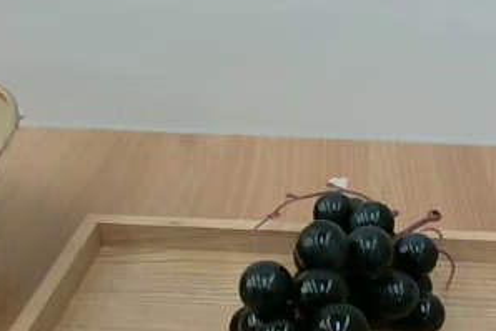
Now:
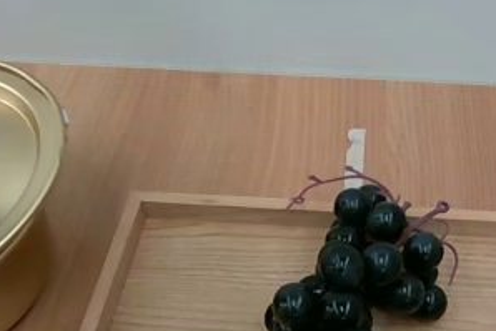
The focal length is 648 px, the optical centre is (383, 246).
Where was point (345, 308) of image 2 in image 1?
[326, 286]
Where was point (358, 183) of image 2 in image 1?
hidden
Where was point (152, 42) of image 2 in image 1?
[128, 101]
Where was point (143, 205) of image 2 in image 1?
[100, 227]
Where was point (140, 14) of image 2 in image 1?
[118, 70]
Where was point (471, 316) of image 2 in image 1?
out of view
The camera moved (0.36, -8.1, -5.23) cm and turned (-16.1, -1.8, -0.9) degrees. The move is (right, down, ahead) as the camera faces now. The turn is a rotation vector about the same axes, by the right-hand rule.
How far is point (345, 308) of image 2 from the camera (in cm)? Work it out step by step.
Same point in image 1: (326, 286)
Lens distortion: small
With the camera's turn undone = (326, 286) rotated by (16.1, 1.8, 0.9) degrees = (346, 101)
Parallax in y = 101 - 308 = -207 px
Pixels from centre = 101 - 246 = -145 px
Depth = (focal length * move down - pixels from centre * move ahead) / parallax = (648 * (-8.1) - (-145) * (-5.23)) / (-207) = (-5248.8 - 758.35) / (-207) = -6007.15 / (-207) = 29.0 cm
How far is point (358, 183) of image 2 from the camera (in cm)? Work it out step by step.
Same point in image 1: hidden, so can't triangulate
Depth ≈ 42.2 cm
